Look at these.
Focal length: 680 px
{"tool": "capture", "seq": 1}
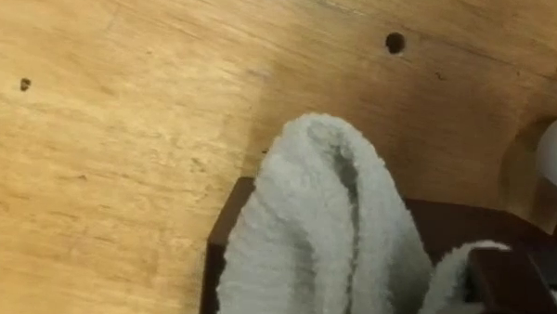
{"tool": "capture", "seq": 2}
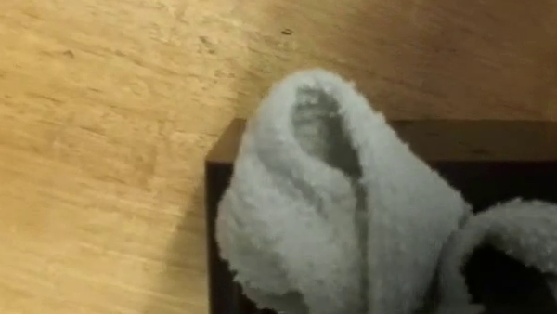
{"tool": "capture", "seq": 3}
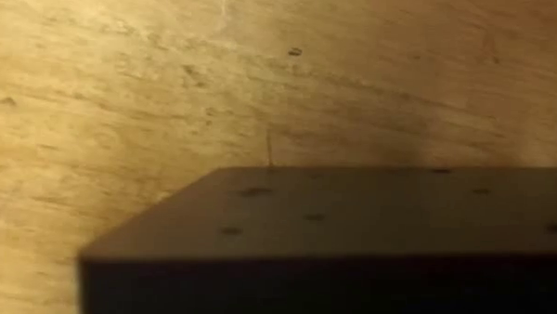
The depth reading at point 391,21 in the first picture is 32cm.
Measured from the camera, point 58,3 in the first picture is 32cm away.
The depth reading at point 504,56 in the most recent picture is 22cm.
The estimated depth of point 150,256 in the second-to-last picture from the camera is 29cm.
